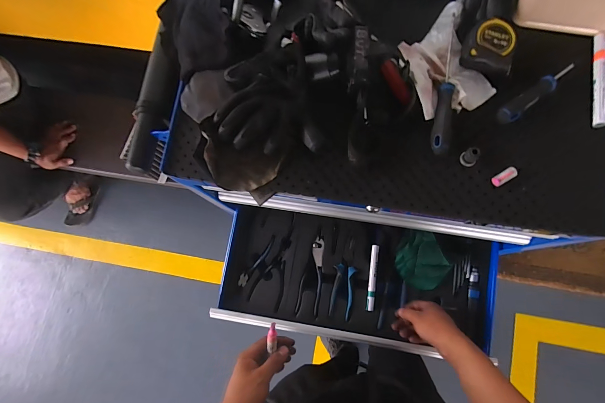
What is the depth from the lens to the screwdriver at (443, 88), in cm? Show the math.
Edges: (453, 21), (438, 155)
Physical size parallel to the image plane: about 19.7 cm
Apparent size = sqrt((453 - 438)^2 + (155 - 21)^2) = 135 px
Focal length: about 290 px
Depth = focal length * physical size / apparent size = 290 * 19.7 / 135 = 42.3 cm
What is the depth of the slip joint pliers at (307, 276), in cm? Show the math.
Edges: (323, 239), (313, 314)
Physical size parallel to the image plane: about 17.2 cm
Apparent size = sqrt((323 - 313)^2 + (314 - 239)^2) = 76 px
Depth = focal length * physical size / apparent size = 290 * 17.2 / 76 = 65.6 cm
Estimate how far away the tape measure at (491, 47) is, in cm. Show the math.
Edges: (489, 18), (489, 77)
Physical size parallel to the image plane: about 8.3 cm
Apparent size = 77 - 18 = 59 px
Depth = focal length * physical size / apparent size = 290 * 8.3 / 59 = 40.8 cm
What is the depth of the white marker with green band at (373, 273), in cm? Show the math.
Edges: (375, 244), (369, 311)
Physical size parallel to the image plane: about 14.9 cm
Apparent size = sqrt((375 - 369)^2 + (311 - 244)^2) = 67 px
Depth = focal length * physical size / apparent size = 290 * 14.9 / 67 = 64.5 cm
